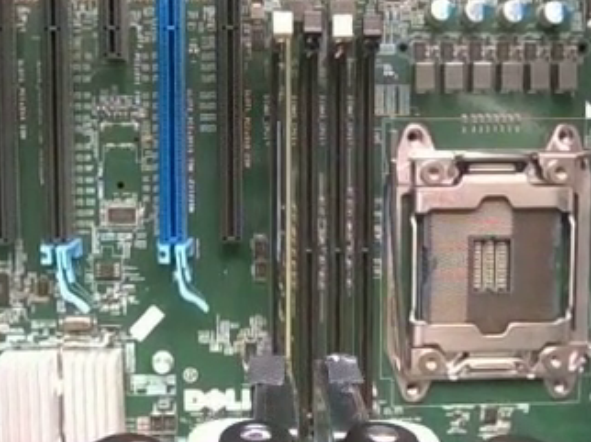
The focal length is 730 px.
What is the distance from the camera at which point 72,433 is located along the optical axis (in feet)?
0.862

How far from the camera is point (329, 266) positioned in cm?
26.9

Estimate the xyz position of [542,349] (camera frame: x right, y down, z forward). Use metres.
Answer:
(0.091, 0.047, 0.277)

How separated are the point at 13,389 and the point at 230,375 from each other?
3.05 inches

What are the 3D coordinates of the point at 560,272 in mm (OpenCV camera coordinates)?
(98, 19, 276)

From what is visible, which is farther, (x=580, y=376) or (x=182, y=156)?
(x=580, y=376)

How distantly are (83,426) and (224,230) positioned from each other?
87 millimetres

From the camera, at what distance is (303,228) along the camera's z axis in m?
0.266

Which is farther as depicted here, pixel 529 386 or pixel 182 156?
pixel 529 386

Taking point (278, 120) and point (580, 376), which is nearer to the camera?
point (278, 120)

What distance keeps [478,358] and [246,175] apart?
10.9 centimetres

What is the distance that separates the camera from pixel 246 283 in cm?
26.9

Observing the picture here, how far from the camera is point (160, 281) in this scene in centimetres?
26.7

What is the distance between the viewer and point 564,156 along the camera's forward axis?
267 millimetres

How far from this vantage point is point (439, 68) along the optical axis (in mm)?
262

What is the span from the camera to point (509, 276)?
274 millimetres

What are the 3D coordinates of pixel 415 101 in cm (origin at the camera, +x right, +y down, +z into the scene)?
(4.4, -4.4, 26.4)

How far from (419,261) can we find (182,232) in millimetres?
87

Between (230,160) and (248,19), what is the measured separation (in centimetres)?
5.1

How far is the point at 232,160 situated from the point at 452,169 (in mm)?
80

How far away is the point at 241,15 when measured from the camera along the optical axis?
0.255 m
